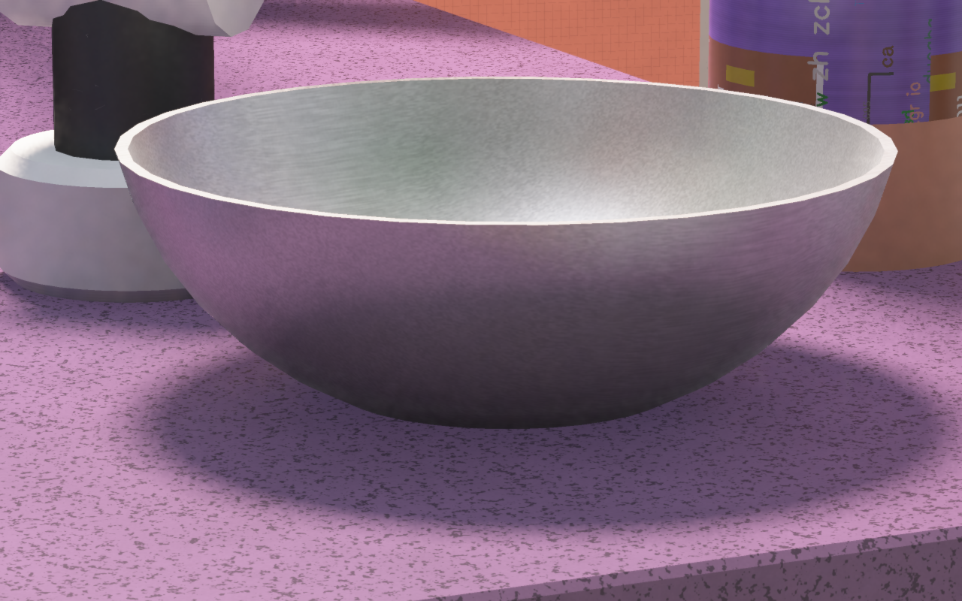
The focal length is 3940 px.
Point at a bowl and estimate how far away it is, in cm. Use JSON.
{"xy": [506, 284], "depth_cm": 84.0}
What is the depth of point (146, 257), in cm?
101.0
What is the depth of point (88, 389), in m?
0.929
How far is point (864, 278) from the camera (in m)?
1.046
